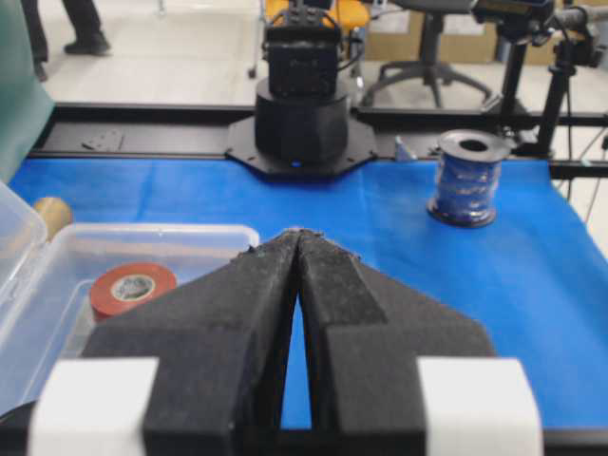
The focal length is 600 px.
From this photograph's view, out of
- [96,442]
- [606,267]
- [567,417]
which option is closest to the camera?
[96,442]

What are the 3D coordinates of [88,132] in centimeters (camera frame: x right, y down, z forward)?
(-30.7, -13.8, 90.7)

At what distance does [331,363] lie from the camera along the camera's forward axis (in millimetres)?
89

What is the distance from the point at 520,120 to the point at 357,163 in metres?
0.29

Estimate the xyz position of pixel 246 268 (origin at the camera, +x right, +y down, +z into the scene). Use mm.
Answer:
(-10, 9, 124)

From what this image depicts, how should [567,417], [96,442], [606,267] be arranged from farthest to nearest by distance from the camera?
[606,267] → [567,417] → [96,442]

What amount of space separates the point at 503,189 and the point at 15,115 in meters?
0.65

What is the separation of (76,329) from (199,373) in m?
0.48

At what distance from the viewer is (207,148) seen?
34.17 inches

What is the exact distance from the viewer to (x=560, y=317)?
0.57m

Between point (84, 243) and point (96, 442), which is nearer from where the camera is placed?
point (96, 442)

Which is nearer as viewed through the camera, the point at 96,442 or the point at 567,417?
the point at 96,442

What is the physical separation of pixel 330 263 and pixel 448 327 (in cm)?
4.2

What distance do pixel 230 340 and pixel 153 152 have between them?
0.79 meters

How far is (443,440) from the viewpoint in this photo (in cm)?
7.5

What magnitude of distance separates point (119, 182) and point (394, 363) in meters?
0.74

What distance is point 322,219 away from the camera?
0.71 m

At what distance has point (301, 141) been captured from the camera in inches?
30.92

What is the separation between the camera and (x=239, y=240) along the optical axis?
0.56 meters

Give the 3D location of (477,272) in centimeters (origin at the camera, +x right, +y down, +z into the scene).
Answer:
(19.1, 5.0, 62.6)

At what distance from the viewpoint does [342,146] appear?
32.45 inches

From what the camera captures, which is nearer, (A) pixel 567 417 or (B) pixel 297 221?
(A) pixel 567 417

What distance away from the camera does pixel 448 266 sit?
24.95 inches
